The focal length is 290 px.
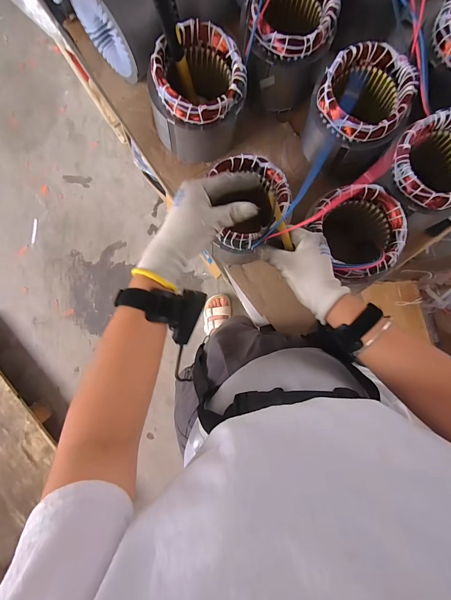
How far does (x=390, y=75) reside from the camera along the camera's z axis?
462 millimetres

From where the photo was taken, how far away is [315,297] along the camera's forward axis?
1.180ft

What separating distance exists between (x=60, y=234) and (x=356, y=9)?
4.330 feet

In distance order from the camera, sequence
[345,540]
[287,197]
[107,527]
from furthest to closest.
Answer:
[287,197], [107,527], [345,540]

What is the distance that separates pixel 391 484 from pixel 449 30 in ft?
2.050

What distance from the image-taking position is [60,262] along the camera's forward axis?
4.424 feet

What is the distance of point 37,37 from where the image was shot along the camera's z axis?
1.323m

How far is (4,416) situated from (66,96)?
1461 mm

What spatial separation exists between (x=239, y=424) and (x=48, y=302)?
4.512ft

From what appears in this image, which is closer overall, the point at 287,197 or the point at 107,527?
the point at 107,527

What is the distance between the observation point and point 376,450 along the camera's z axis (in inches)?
8.39

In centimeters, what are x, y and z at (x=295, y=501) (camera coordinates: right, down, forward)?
(4.4, 12.7, 18.3)

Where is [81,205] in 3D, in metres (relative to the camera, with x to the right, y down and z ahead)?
(-0.669, -0.441, 1.356)

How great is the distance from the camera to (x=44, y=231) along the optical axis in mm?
1346

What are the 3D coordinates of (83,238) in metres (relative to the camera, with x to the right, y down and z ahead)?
(-0.662, -0.288, 1.357)

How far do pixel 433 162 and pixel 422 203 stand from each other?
4.64 inches

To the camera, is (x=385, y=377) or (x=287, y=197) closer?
(x=385, y=377)

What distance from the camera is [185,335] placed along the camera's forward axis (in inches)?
14.43

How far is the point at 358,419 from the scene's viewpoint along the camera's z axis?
0.242 metres

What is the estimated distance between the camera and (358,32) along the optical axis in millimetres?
555

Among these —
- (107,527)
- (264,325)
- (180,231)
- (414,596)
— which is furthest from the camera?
(264,325)

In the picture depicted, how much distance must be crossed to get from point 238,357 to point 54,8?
765 millimetres

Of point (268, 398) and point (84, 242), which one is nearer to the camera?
point (268, 398)
